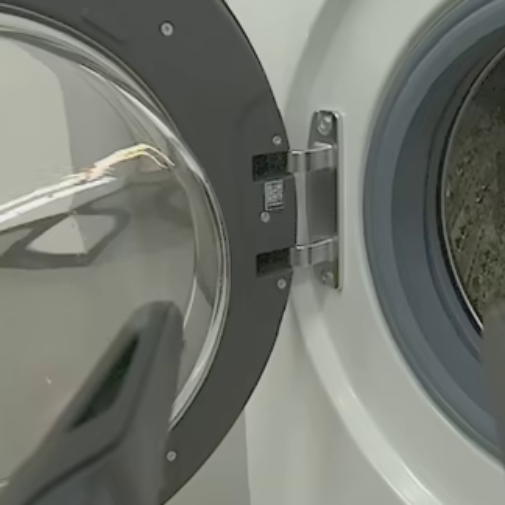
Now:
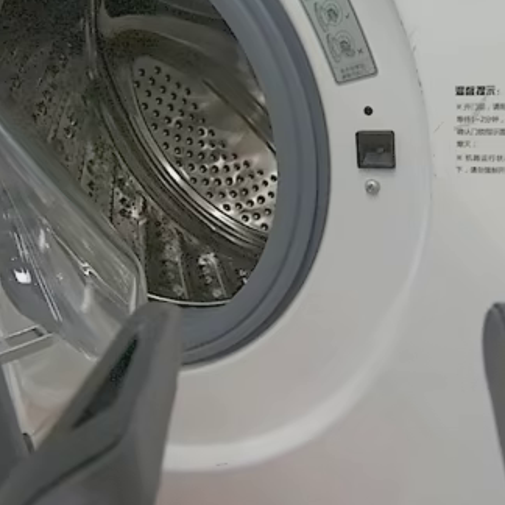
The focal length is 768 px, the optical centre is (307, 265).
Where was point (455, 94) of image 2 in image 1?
out of view
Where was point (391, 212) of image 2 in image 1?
out of view
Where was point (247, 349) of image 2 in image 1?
out of view
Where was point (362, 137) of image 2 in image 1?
out of view
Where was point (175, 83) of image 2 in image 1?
out of view
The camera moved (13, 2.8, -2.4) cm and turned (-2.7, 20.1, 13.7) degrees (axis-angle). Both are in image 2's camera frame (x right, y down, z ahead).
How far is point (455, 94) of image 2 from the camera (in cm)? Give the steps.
Match in image 1: out of view, so can't triangulate
Estimated depth ≈ 38.9 cm
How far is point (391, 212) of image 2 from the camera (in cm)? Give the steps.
Match in image 1: out of view, so can't triangulate
Estimated depth ≈ 44.7 cm
